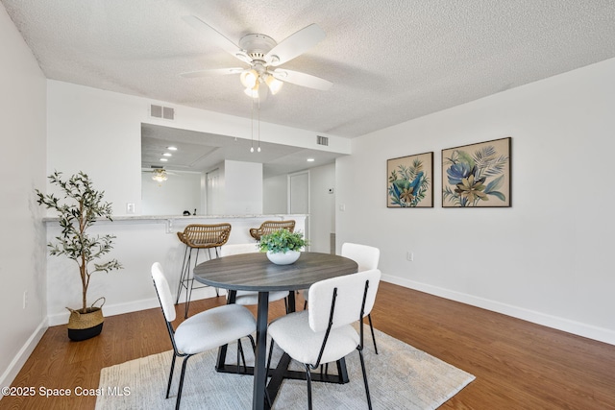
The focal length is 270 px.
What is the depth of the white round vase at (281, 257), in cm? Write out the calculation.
Opposite edges: (266, 256), (300, 255)
True size ≈ 23.2 cm
Apparent size = sqrt((300 - 266)^2 + (256 - 255)^2) = 34 px
Depth = focal length * true size / apparent size = 270 * 23.2 / 34 = 184.2 cm
